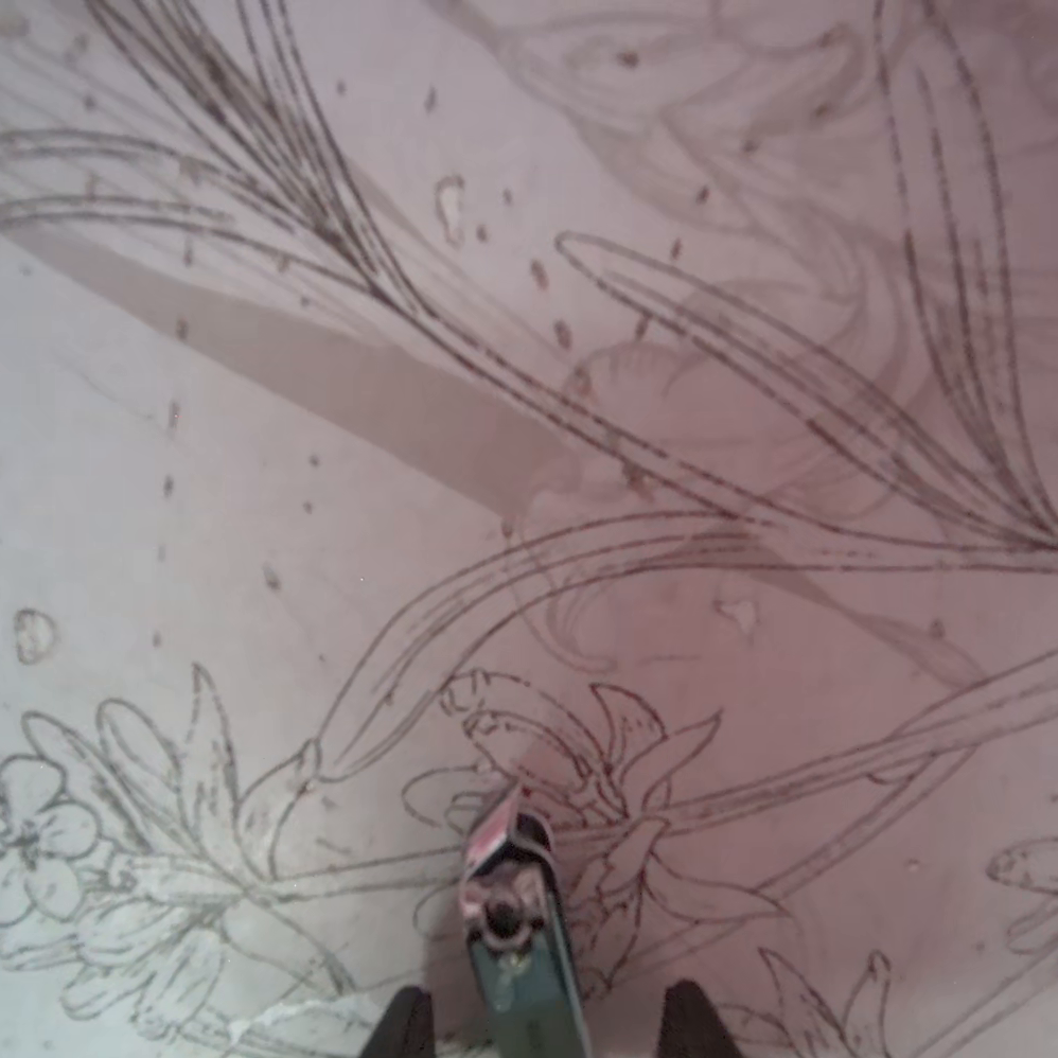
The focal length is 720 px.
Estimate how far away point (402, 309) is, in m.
0.082
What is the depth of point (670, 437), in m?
0.085
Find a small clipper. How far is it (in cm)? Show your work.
Position in the image: (538, 1036)
Edge pixels: (483, 1002), (577, 984)
Apparent size = sqrt((577 - 483)**2 + (1002 - 984)**2) = 96 px
True size ~ 1.2 cm
Depth = focal length * true size / apparent size = 720 * 1.2 / 96 = 9.0 cm
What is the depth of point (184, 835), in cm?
9.4
